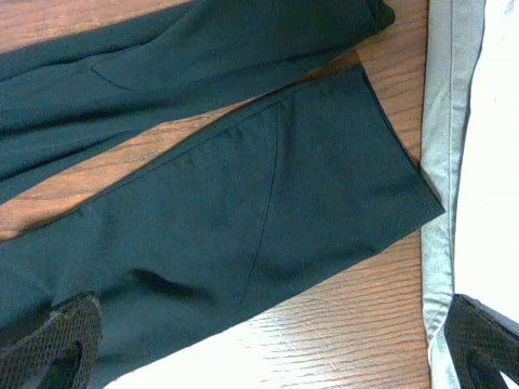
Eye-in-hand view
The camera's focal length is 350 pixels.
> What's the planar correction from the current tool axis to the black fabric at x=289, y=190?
You'd move 1.1 centimeters to the right and 3.2 centimeters down.
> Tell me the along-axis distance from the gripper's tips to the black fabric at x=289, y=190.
Estimated 15.8 centimeters.
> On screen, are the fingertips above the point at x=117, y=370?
Yes.
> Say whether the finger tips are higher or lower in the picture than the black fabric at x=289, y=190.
In the picture, the finger tips appear lower than the black fabric at x=289, y=190.
